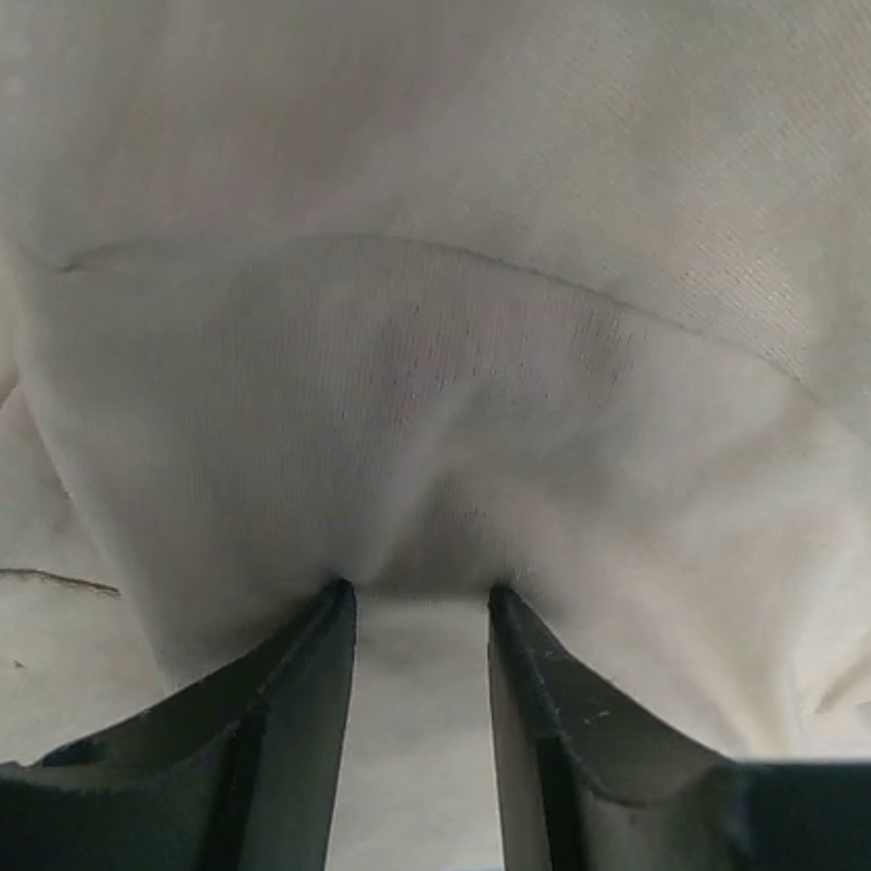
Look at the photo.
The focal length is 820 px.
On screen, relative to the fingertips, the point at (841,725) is lower.
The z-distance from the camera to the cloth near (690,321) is 0.123 metres.
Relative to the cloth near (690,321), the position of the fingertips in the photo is lower.
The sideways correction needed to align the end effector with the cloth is 0.042 metres to the right.
